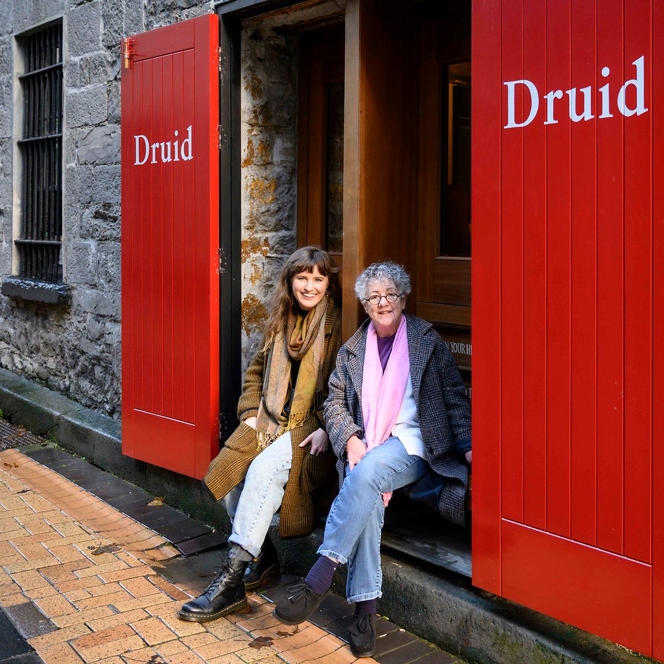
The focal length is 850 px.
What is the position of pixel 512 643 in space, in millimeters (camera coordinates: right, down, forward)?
(617, 1065, 2900)

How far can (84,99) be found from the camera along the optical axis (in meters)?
5.65

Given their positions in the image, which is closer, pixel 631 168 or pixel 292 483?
pixel 631 168

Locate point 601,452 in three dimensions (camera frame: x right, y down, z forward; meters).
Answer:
(0.82, 0.37, 2.60)

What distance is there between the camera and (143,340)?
4703 millimetres

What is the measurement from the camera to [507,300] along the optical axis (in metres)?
2.86

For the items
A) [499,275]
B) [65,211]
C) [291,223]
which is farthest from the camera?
[65,211]

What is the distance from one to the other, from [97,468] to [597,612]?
3589mm

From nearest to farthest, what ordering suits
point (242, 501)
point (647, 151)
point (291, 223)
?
1. point (647, 151)
2. point (242, 501)
3. point (291, 223)

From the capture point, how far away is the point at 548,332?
8.95 ft

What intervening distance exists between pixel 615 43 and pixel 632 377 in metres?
0.98

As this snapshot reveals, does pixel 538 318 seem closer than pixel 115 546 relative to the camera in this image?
Yes

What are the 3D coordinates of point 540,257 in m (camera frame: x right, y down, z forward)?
(0.67, -0.24, 2.73)

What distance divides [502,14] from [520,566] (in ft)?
6.07

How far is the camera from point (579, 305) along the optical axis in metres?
2.63

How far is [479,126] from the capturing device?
2.91 meters

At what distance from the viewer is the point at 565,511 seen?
271 centimetres

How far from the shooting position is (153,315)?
462cm

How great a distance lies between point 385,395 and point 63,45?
395cm

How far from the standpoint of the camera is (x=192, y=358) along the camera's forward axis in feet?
14.3

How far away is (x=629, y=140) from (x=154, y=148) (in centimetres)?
279

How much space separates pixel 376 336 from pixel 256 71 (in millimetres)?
1748

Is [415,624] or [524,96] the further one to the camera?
[415,624]
